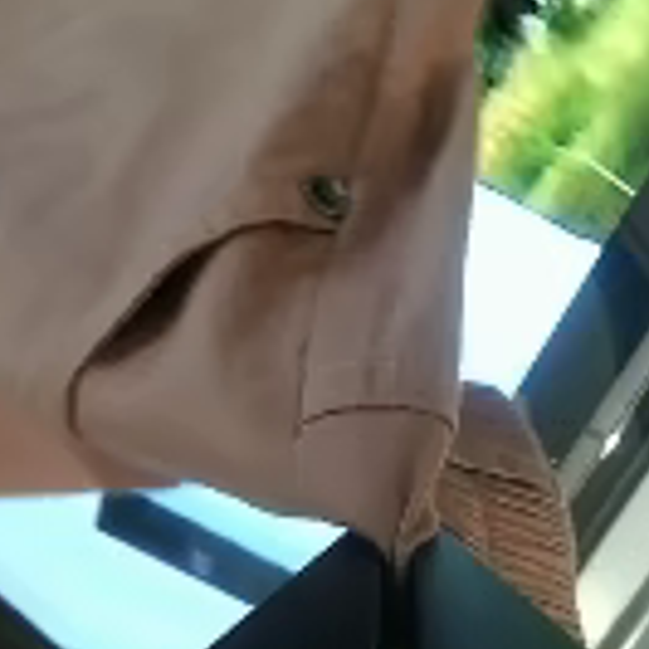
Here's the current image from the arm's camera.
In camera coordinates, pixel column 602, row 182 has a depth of 43cm.
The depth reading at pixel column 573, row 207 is 43cm.
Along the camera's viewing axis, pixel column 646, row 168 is 42cm out.
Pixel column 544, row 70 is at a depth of 42cm.
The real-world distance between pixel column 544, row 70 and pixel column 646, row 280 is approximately 9cm.
